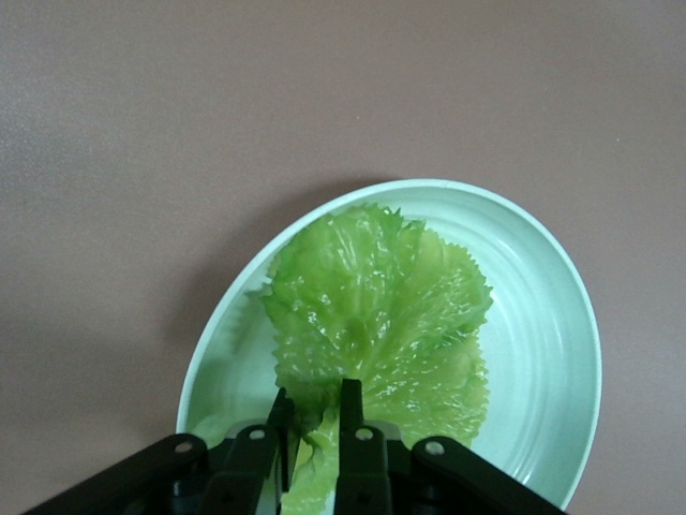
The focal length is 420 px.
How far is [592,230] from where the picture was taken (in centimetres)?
23.2

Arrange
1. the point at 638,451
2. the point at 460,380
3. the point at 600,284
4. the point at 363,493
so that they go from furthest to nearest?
1. the point at 638,451
2. the point at 600,284
3. the point at 460,380
4. the point at 363,493

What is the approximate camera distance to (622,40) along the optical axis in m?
0.229

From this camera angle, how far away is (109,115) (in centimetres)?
15.1

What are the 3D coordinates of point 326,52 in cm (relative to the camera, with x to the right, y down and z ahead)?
(-0.9, -8.9, 17.6)

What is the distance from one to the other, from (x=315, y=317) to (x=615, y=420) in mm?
211

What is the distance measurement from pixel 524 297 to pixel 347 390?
0.349 ft

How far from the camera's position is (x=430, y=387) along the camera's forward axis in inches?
6.85

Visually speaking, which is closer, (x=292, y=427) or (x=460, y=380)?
(x=292, y=427)

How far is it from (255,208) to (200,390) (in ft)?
0.240

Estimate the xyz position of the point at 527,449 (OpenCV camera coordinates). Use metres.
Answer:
(0.094, 0.096, 0.213)

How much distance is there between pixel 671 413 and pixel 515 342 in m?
0.146

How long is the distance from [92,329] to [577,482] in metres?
0.229

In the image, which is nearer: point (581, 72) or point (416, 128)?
point (416, 128)

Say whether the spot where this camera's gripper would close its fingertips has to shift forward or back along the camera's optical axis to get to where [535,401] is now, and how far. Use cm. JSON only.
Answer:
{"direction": "forward", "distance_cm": 4.8}

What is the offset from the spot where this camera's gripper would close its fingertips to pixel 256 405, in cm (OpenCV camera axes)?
(-2.7, -0.4, 0.6)

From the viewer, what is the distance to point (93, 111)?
0.491 feet

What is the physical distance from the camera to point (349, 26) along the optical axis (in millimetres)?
178

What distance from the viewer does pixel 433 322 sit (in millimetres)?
172

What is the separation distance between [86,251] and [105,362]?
4.2 cm

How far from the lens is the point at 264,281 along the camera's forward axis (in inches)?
6.24

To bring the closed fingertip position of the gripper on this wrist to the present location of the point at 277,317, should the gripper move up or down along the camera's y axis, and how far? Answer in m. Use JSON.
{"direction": "up", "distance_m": 0.042}

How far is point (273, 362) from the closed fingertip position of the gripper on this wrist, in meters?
0.030

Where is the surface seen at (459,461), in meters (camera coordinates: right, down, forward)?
(0.029, 0.051, 0.106)

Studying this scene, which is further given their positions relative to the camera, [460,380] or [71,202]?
[460,380]

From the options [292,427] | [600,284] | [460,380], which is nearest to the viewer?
[292,427]

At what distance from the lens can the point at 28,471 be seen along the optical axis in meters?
0.151
